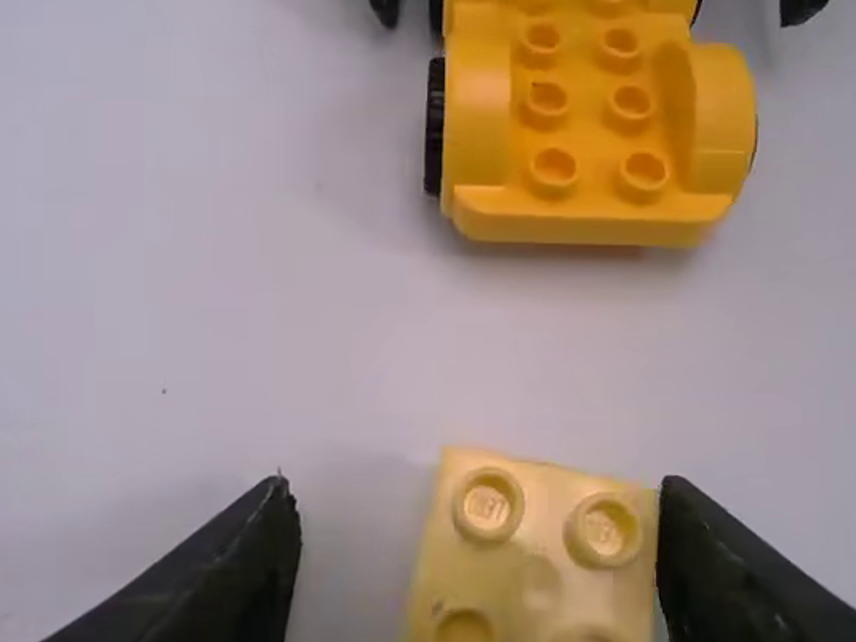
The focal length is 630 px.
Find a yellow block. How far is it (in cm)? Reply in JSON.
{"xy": [536, 564], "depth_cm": 8.0}
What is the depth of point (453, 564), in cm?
8.0
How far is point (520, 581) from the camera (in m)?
0.08
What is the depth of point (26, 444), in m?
0.10
